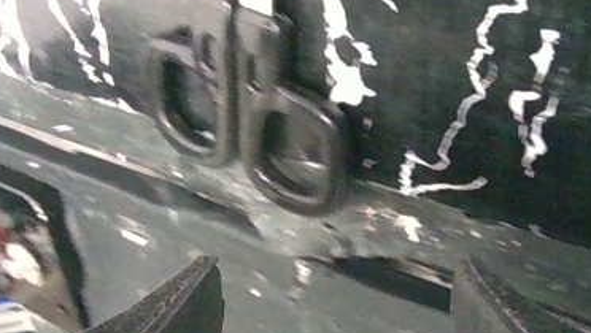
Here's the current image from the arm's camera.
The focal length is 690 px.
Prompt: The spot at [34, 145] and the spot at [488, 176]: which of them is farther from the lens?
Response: spot at [34, 145]

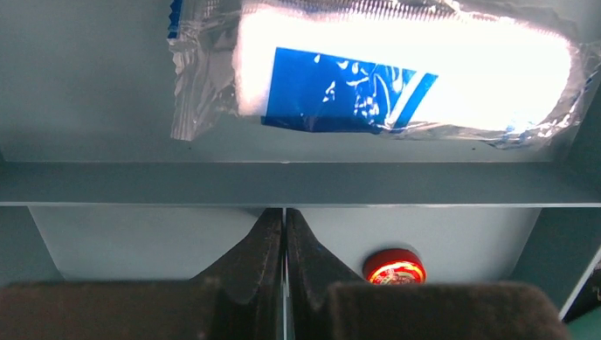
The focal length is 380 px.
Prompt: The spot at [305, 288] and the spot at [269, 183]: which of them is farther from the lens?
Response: spot at [269, 183]

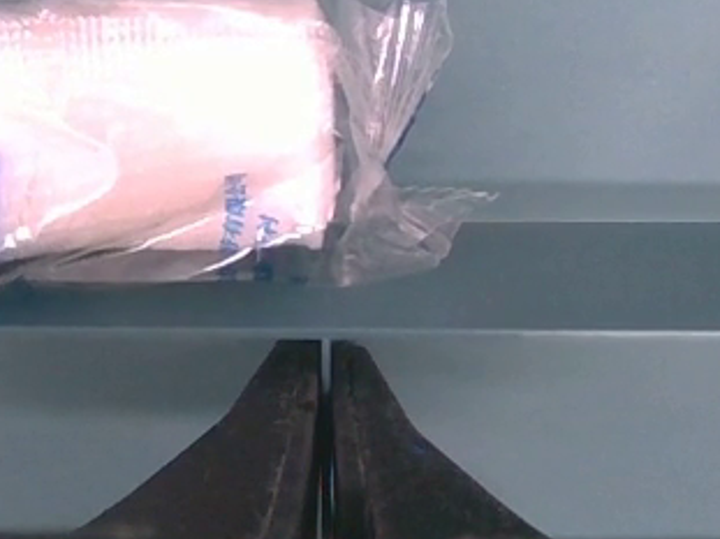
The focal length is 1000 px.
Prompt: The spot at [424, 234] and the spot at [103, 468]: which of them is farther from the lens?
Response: spot at [103, 468]

